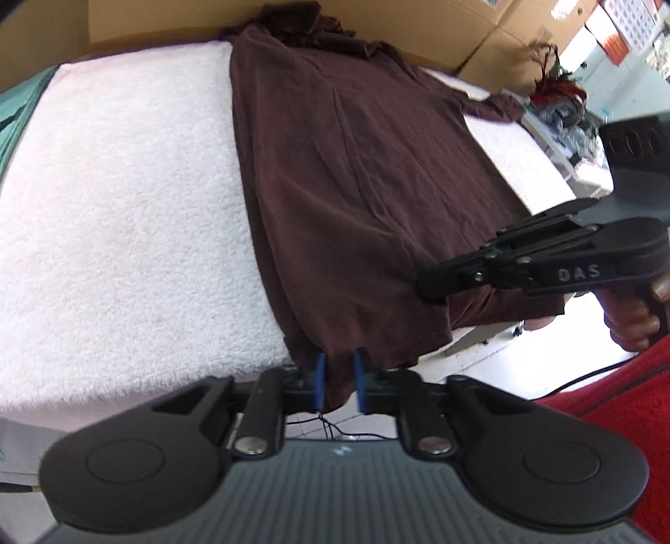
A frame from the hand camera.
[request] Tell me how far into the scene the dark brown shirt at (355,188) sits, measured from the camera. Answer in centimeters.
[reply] about 23.9 centimeters
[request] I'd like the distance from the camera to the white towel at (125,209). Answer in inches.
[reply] about 6.9 inches
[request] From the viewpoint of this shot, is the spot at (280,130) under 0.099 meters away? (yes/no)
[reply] no
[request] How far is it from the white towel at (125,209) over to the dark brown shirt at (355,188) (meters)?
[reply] about 0.174 meters
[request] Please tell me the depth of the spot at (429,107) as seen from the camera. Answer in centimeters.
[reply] about 36.3 centimeters
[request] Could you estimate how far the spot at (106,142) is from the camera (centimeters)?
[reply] about 19.3 centimeters
